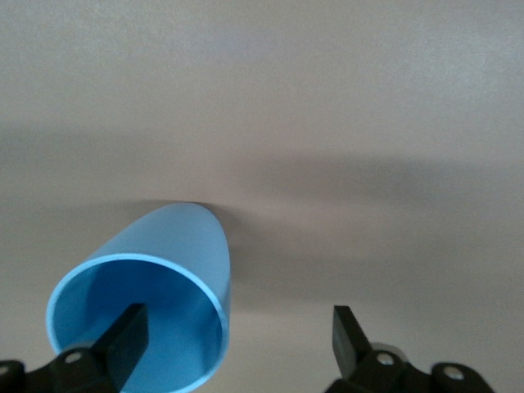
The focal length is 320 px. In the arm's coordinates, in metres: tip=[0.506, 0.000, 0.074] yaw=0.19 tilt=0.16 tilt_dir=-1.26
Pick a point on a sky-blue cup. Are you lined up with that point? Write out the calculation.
Sky-blue cup: pixel (166, 262)
Going straight down, the gripper lands at: (246, 248)
Error right in the picture ≈ -0.029 m
Error up in the picture ≈ 0.042 m (as if seen from straight overhead; perspective puts the point's pixel below the landing spot)
Picture right, in the arm's axes = (cos(yaw), sin(yaw)) = (cos(0.19), sin(0.19)) = (0.982, 0.189)
Picture up, in the arm's axes = (-sin(yaw), cos(yaw)) = (-0.189, 0.982)
Move = error right × picture right + error up × picture up = -0.029 × (0.982, 0.189) + 0.042 × (-0.189, 0.982) = (-0.036, 0.036) m
New position = tip + move = (0.506, 0.000) + (-0.036, 0.036) = (0.470, 0.036) m
Distance to move = √((-0.036)² + 0.036²) = 0.051 m
Lined up (within 0.02 m)? 0.051 ≥ 0.02, so no
